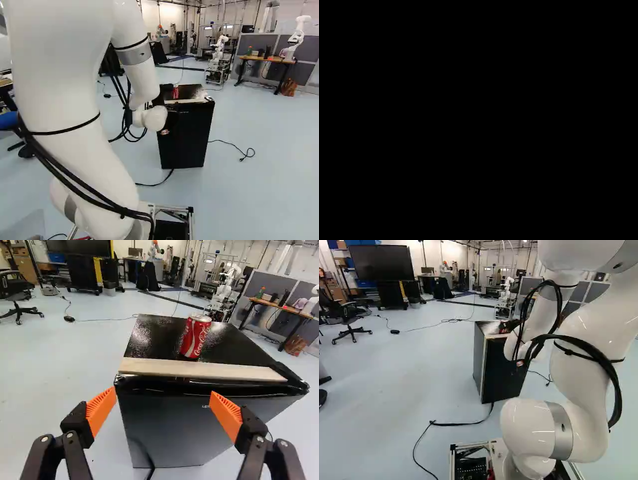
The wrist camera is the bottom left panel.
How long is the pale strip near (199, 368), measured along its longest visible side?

close to 43.0 centimetres

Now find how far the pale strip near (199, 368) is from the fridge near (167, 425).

I'd say 19.8 centimetres.

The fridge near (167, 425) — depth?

It's about 36.1 centimetres away.

